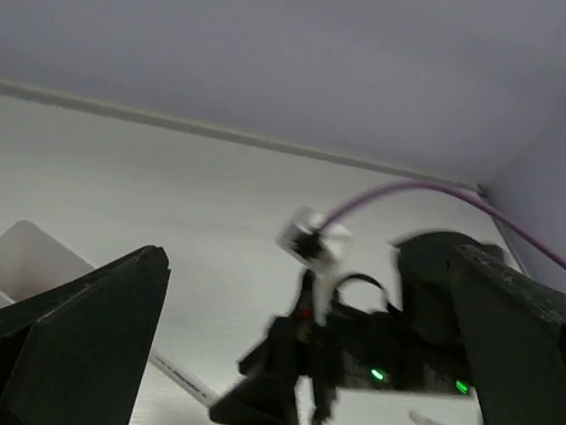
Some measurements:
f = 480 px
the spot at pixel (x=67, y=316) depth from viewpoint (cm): 9.8
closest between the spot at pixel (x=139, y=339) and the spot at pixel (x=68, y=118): spot at pixel (x=139, y=339)
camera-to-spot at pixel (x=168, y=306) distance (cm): 53.3
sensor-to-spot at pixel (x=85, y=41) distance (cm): 64.0
